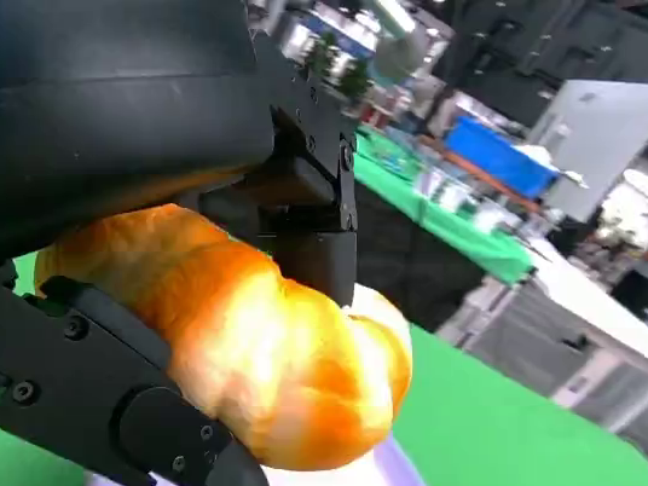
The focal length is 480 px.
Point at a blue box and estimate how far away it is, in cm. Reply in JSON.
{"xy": [487, 150], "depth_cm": 105.2}
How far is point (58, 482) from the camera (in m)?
0.203
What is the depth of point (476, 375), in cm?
54.9
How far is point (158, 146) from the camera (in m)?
0.068
